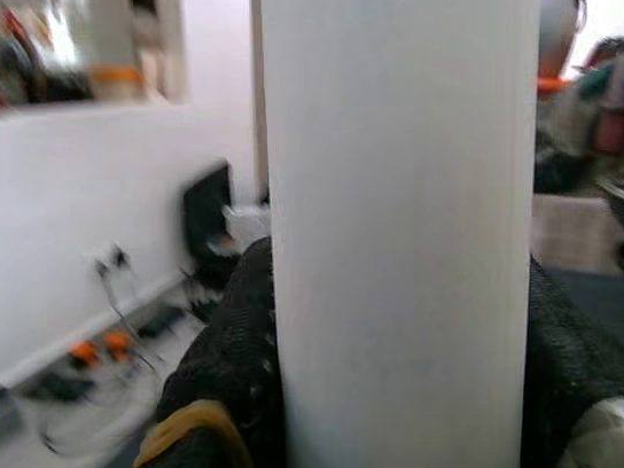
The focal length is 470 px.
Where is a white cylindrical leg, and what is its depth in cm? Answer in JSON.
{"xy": [400, 65], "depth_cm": 5.3}
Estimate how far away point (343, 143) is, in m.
0.06
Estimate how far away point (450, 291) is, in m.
0.05
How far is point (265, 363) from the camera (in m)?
0.06
